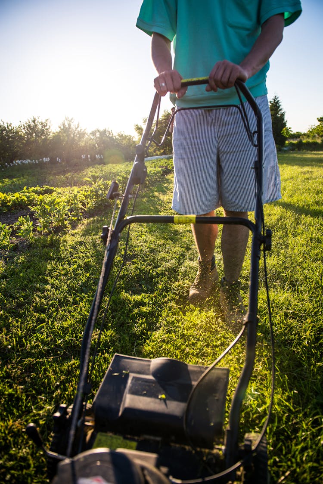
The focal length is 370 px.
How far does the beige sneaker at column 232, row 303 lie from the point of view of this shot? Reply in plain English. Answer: The camera is 1.73 m from the beige sneaker at column 232, row 303.
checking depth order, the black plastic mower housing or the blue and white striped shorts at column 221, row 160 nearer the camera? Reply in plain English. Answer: The black plastic mower housing is nearer.
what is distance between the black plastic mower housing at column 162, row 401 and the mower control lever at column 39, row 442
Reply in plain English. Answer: Roughly 0.34 m in a straight line.
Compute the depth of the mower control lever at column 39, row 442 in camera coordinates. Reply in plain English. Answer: Maybe 0.97 m.
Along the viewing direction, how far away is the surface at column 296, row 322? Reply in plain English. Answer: Its depth is about 1.67 m.
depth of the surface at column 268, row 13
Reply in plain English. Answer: 1.40 m or so.
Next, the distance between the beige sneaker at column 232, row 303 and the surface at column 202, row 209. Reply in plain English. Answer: Looks like 0.47 m.
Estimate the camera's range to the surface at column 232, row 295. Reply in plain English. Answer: Estimated at 1.75 m.
